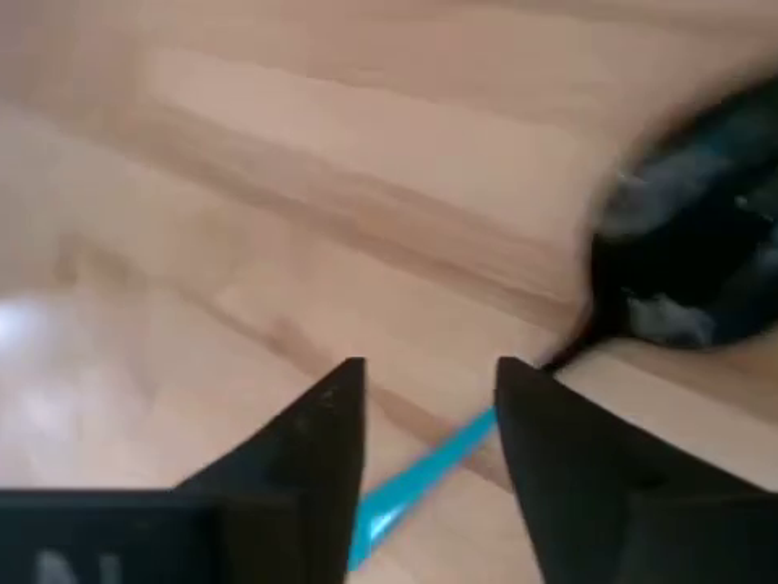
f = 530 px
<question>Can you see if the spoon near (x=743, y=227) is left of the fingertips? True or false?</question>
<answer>false</answer>
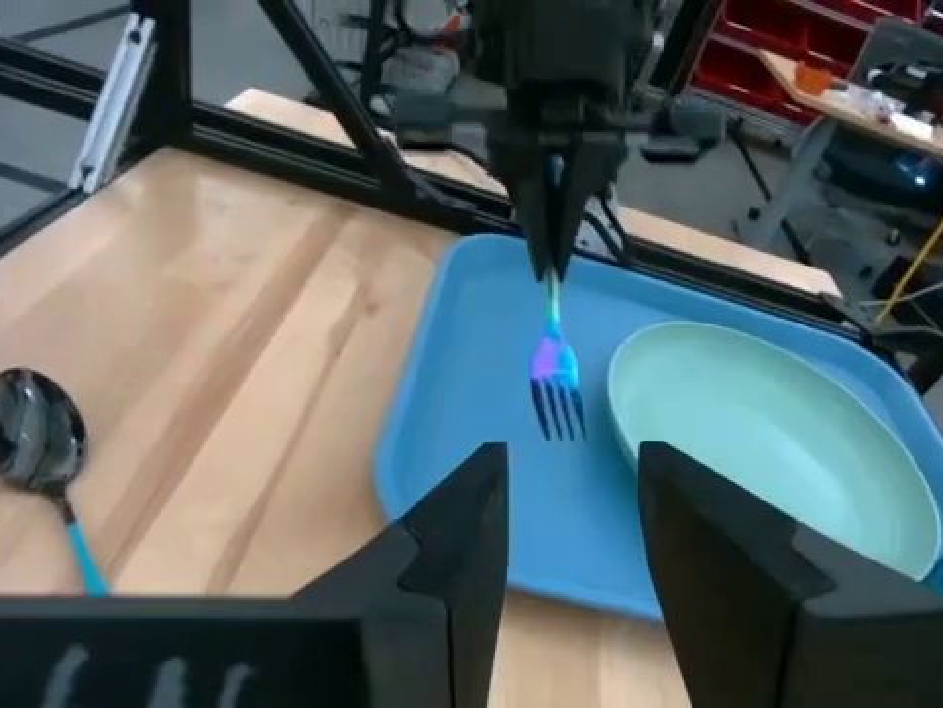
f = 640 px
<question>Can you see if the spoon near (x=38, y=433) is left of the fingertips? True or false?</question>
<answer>true</answer>
